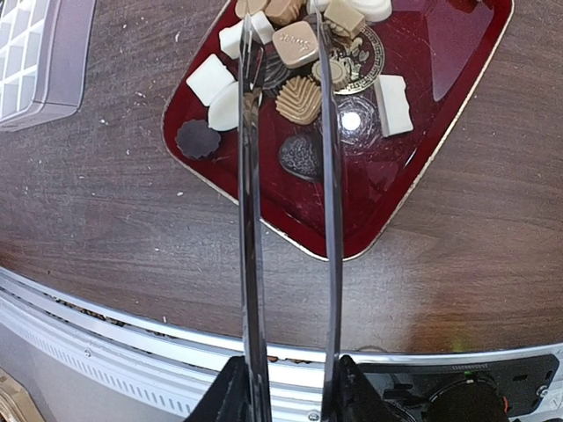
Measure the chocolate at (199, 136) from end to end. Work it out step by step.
True size: about 2.5 cm
Edges: (182, 153), (209, 127)
Size in pixels = sqrt((209 - 182)^2 + (153 - 127)^2) = 37 px
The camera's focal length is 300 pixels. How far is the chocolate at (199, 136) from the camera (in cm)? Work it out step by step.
Distance = focal length * true size / size in pixels = 300 * 2.5 / 37 = 20.3 cm
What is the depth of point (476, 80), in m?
0.143
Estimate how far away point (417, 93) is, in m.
0.170
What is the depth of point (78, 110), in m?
0.234
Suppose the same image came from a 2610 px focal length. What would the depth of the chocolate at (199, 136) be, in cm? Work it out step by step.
Distance = focal length * true size / size in pixels = 2610 * 2.5 / 37 = 176.4 cm
